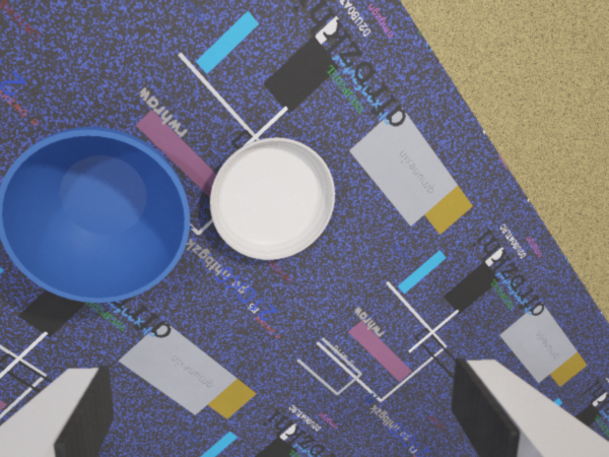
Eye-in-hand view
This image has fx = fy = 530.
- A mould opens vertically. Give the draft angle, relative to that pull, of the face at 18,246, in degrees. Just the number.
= 6
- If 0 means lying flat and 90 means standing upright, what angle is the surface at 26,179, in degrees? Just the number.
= 65
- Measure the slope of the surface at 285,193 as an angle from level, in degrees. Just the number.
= 0
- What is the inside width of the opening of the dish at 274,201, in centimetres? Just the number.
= 7.1
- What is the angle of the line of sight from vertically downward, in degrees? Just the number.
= 26
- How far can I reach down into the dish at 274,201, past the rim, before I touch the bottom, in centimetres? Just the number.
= 1.0
